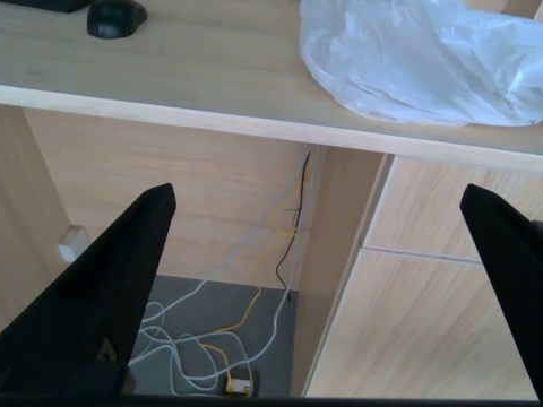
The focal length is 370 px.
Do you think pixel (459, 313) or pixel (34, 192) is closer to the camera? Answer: pixel (459, 313)
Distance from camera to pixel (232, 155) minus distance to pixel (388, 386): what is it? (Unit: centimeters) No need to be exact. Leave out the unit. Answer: 27
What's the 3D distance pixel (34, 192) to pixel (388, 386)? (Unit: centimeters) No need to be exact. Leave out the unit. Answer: 95
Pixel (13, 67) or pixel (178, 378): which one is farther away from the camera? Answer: pixel (178, 378)
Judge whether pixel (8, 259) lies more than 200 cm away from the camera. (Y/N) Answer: N
